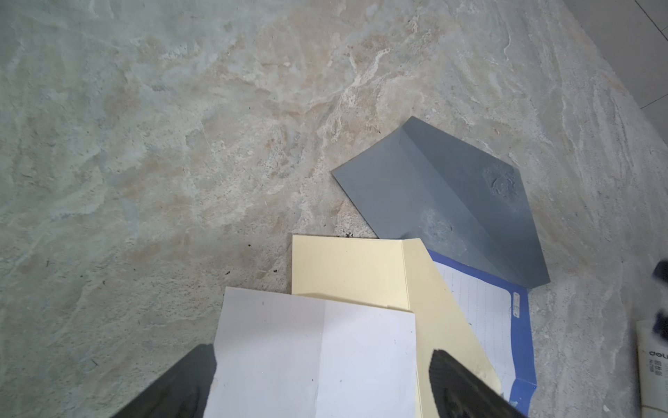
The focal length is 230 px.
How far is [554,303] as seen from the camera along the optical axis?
256 mm

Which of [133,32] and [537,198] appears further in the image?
[537,198]

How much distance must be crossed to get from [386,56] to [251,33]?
17.7cm

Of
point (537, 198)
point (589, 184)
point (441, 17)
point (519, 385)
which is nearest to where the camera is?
point (519, 385)

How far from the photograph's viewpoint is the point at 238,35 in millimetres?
278

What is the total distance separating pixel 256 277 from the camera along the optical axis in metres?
0.203

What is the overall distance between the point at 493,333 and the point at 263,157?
11.03 inches

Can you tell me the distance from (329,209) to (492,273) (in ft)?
0.610

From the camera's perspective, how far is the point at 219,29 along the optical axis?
27.6cm

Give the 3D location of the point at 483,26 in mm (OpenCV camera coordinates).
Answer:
(264, -302, 384)

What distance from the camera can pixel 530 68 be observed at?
375 mm

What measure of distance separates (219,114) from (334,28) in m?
0.200

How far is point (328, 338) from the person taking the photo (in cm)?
19.5

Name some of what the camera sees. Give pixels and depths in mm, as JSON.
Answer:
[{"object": "grey envelope", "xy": [434, 195], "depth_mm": 263}, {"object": "white folded letter", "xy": [313, 361], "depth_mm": 191}, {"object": "pale yellow envelope", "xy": [347, 267], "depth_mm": 219}]

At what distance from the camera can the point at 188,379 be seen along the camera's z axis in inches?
2.82

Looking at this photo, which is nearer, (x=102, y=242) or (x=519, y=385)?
(x=102, y=242)

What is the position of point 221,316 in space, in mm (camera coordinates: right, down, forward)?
(-82, 70, 189)

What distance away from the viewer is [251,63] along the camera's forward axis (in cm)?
26.9
